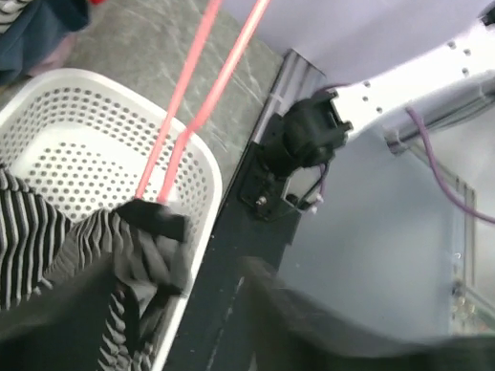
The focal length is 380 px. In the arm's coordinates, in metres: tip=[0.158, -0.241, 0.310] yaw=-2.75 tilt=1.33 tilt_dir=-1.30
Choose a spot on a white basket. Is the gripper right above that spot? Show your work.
White basket: at (76, 133)
Where the gripper would land: (67, 336)
Offset right in the picture ≈ -0.026 m, after correcting for the viewing angle (in raw pixels, the point is right of the landing spot)
Offset up in the picture ≈ 0.246 m
Picture right, in the arm's axes = (cos(yaw), sin(yaw)) = (cos(-2.75), sin(-2.75)) = (-0.924, -0.382)
Picture up, in the arm's axes = (-sin(yaw), cos(yaw)) = (0.382, -0.924)
Move = offset right × picture right + offset up × picture up = -0.026 × (-0.924, -0.382) + 0.246 × (0.382, -0.924) = (0.118, -0.217) m
New position = tip + move = (0.158, -0.241) + (0.118, -0.217) = (0.276, -0.458) m
Length of the move = √(0.118² + (-0.217)²) = 0.247 m
Lined up (within 0.02 m)? 0.247 ≥ 0.02, so no
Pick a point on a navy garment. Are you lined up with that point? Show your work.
Navy garment: at (57, 13)
Where the gripper would land: (67, 336)
Offset right in the picture ≈ -0.071 m
Offset up in the picture ≈ 0.242 m
Picture right, in the arm's axes = (cos(yaw), sin(yaw)) = (cos(-2.75), sin(-2.75)) = (-0.924, -0.382)
Picture up, in the arm's axes = (-sin(yaw), cos(yaw)) = (0.382, -0.924)
Move = offset right × picture right + offset up × picture up = -0.071 × (-0.924, -0.382) + 0.242 × (0.382, -0.924) = (0.158, -0.196) m
New position = tip + move = (0.158, -0.241) + (0.158, -0.196) = (0.316, -0.437) m
Length of the move = √(0.158² + (-0.196)²) = 0.252 m
Lined up (within 0.02 m)? 0.252 ≥ 0.02, so no
